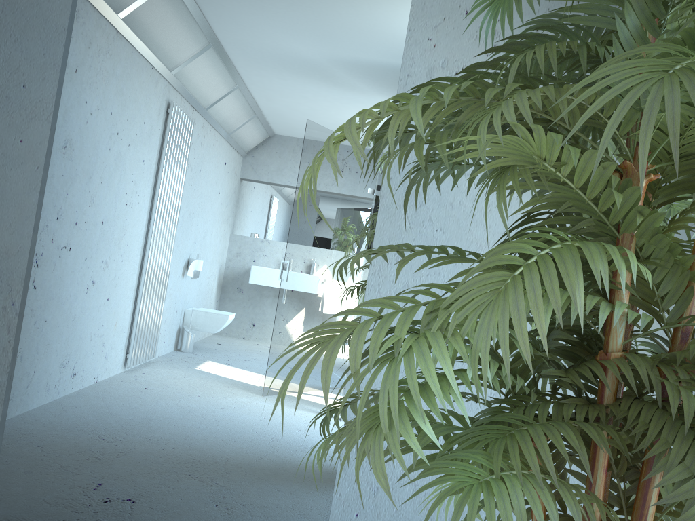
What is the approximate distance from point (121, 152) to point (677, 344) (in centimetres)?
172

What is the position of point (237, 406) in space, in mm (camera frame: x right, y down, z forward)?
(-355, 473, 1947)

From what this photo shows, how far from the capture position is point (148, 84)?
1976 mm

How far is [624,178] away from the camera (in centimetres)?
81

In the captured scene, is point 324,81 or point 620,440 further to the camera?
point 324,81

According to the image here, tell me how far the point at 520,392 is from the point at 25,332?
5.59 feet

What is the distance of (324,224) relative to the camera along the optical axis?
1.96 m

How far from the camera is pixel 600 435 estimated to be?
28.9 inches

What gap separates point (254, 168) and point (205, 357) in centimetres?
63

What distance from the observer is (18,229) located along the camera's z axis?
1.96 metres

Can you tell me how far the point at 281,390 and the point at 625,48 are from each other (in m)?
0.64

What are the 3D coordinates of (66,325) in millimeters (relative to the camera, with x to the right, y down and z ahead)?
(-915, 211, 1963)

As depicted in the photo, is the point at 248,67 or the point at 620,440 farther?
the point at 248,67

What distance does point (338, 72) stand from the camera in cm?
197

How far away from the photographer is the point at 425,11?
1.95 metres

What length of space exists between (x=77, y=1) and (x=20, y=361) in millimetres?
1199

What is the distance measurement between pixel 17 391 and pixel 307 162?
1.20 m

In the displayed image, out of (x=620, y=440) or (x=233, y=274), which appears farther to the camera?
(x=233, y=274)

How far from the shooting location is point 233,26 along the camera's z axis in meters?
1.98

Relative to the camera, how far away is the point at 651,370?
2.47ft

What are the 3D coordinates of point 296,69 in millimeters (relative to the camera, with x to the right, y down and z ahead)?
(-165, -625, 1969)
